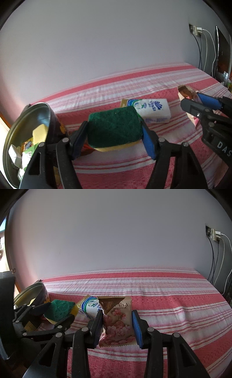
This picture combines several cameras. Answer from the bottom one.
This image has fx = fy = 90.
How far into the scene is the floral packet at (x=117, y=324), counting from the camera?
9.9 cm.
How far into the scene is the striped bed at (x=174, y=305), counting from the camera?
18.9 cm.
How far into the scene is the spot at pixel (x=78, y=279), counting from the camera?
39.0 cm.
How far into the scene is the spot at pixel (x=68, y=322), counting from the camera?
12.7 cm.
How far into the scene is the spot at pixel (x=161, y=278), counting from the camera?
30.5 cm.
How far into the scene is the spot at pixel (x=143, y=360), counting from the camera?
10.3 cm.
